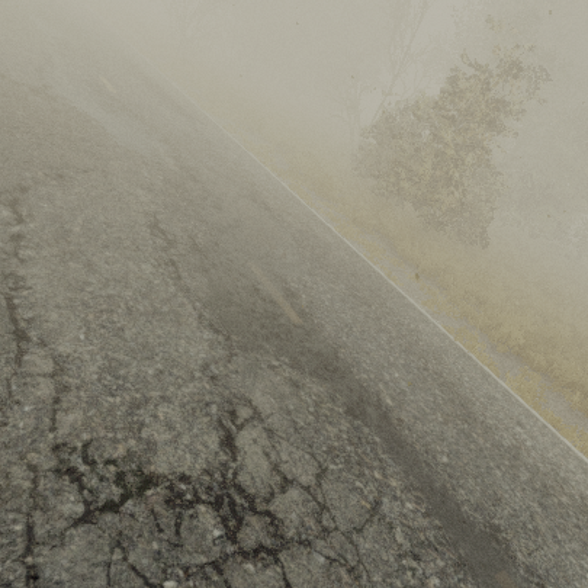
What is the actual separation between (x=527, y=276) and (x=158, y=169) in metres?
13.8

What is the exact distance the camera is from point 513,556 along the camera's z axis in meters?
3.89

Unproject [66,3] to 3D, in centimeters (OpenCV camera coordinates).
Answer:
(-1130, -1456, 2535)

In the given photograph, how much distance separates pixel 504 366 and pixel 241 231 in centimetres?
552

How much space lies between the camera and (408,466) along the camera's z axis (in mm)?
4403

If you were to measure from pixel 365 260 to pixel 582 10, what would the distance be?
22061 millimetres

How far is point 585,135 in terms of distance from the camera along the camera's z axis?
2142 cm

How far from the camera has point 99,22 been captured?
25339mm

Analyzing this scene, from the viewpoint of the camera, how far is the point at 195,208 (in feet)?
26.4

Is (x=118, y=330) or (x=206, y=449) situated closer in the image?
(x=206, y=449)

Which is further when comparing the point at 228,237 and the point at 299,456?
the point at 228,237

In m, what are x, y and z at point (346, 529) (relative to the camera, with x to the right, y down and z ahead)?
(0.41, 1.83, 3.50)

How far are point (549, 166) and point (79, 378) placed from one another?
26.4 metres

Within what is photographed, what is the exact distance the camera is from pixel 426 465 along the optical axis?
4.53m

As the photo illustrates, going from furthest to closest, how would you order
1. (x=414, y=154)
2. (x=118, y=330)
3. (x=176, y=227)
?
(x=414, y=154), (x=176, y=227), (x=118, y=330)

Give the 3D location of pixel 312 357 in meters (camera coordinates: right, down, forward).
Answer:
(0.24, 0.76, 5.45)

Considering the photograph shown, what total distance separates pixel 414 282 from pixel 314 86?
1193 inches

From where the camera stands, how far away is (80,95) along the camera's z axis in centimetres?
1121

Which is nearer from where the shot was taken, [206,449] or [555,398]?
[206,449]

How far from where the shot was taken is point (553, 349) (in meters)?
10.1

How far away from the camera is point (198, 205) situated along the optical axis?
8.24 metres

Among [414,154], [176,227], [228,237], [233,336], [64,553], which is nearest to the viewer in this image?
[64,553]

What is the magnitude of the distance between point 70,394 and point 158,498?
113 cm
